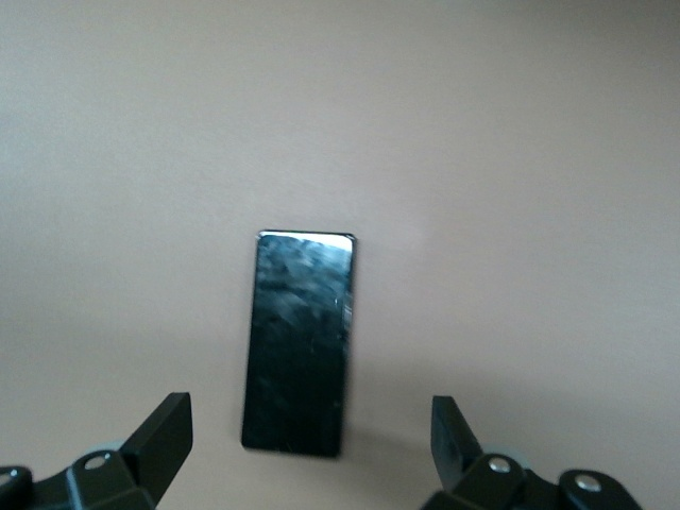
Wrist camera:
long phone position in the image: x=298, y=342
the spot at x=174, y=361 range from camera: 31 centimetres.
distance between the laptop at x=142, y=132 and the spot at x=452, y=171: Laptop not visible.
